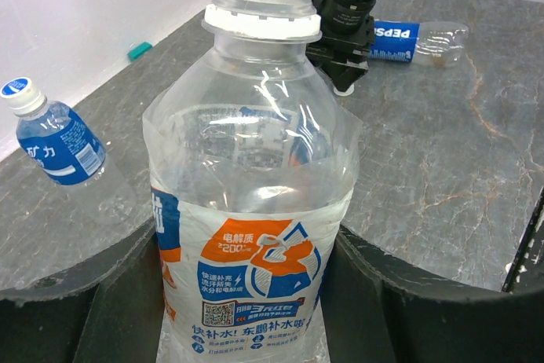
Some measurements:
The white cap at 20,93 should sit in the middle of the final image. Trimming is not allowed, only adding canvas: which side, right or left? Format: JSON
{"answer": "left"}

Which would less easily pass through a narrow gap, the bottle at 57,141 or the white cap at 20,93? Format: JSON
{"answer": "the bottle"}

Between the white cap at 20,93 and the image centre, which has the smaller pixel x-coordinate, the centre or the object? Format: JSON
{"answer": "the object"}

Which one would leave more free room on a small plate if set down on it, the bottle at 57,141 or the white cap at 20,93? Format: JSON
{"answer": "the white cap"}

